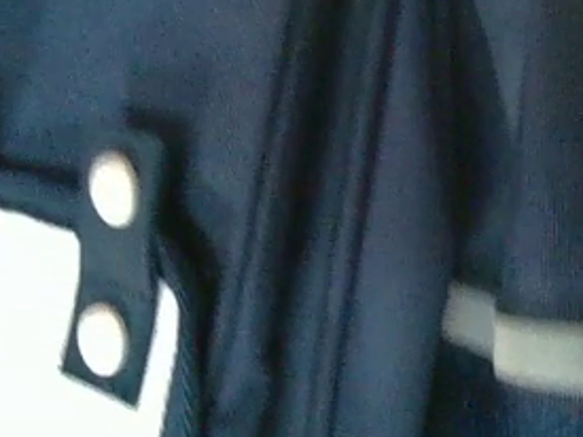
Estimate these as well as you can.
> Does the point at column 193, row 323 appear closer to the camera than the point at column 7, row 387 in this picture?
Yes
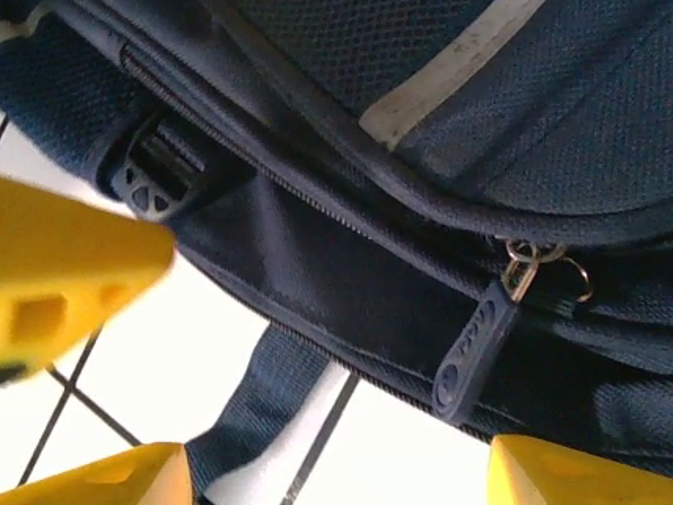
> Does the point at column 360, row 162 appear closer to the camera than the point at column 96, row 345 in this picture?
Yes
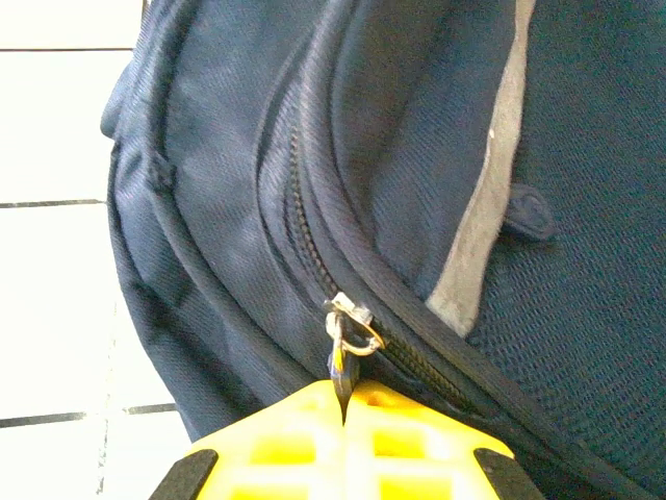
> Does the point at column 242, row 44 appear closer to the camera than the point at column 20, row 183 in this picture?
Yes
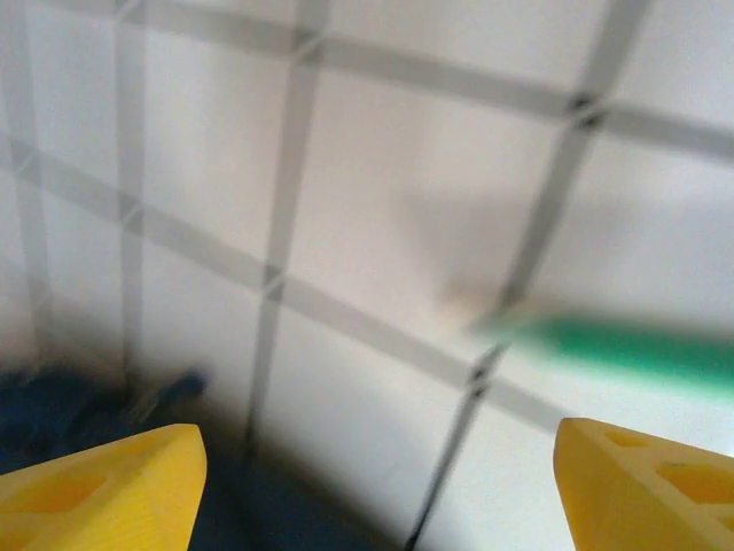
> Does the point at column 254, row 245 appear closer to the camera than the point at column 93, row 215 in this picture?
Yes
